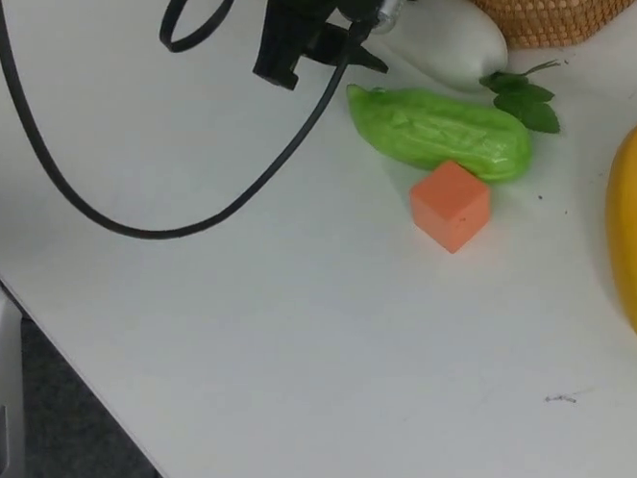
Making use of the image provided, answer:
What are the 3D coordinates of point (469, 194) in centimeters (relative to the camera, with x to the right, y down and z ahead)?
(8.8, -2.6, 50.6)

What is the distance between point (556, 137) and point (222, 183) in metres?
0.227

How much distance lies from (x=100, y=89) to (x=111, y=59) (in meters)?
0.032

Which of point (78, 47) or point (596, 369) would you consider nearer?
point (596, 369)

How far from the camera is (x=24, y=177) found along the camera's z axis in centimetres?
63.2

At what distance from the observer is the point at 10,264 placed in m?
0.590

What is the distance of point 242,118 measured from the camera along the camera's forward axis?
24.72 inches

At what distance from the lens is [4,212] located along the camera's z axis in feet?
2.025

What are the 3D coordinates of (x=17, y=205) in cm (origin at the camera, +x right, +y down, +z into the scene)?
(-20.1, -2.3, 61.9)

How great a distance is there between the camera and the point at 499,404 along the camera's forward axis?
472mm

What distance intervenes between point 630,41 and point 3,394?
49.2cm

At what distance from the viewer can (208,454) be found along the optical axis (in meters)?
0.490

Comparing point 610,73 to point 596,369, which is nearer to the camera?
point 596,369

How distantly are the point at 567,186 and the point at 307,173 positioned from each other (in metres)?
0.172

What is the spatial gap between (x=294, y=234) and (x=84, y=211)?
143 millimetres

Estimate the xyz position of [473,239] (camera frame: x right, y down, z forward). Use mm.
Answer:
(96, 0, 535)

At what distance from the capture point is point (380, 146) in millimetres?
563

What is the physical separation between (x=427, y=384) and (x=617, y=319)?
0.381 ft

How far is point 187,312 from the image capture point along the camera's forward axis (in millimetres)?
545

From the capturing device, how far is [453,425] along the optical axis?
1.546ft

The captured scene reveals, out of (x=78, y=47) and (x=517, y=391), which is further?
(x=78, y=47)
